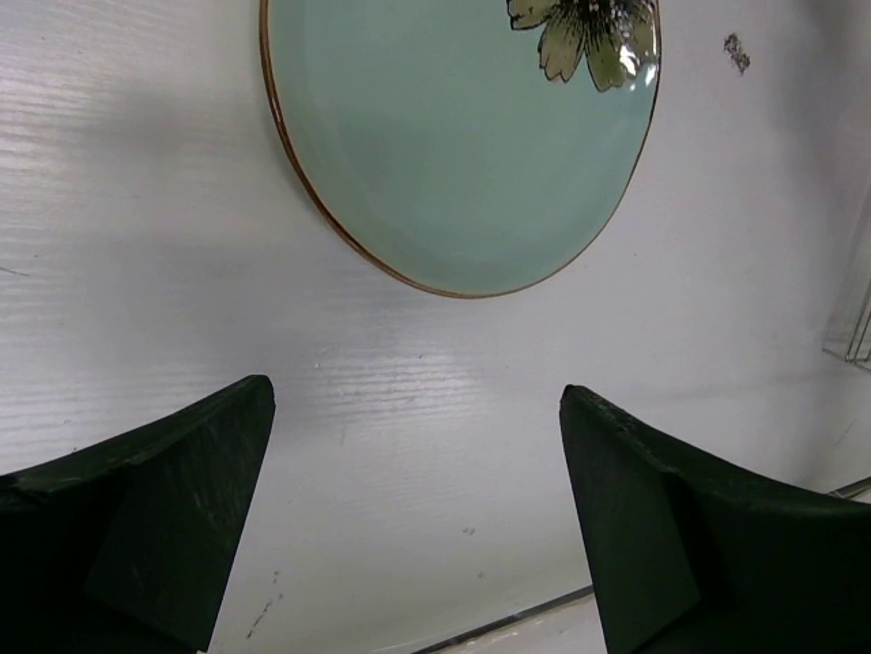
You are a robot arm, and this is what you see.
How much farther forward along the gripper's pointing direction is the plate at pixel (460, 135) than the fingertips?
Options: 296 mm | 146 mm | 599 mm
146 mm
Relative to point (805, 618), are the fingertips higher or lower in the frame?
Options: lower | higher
higher
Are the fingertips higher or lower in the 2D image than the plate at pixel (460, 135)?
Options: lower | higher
lower
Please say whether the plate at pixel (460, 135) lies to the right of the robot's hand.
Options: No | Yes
Yes
